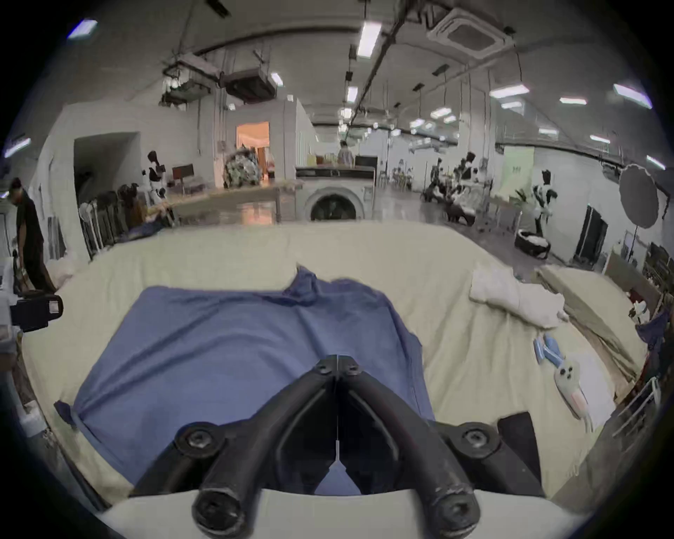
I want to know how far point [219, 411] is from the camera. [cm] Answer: about 21 centimetres
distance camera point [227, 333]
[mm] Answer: about 333 millimetres
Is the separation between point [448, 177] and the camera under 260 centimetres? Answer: no
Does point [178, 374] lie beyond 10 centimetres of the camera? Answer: yes
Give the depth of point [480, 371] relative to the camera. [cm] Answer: about 25 centimetres
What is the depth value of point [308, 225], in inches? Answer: about 36 inches
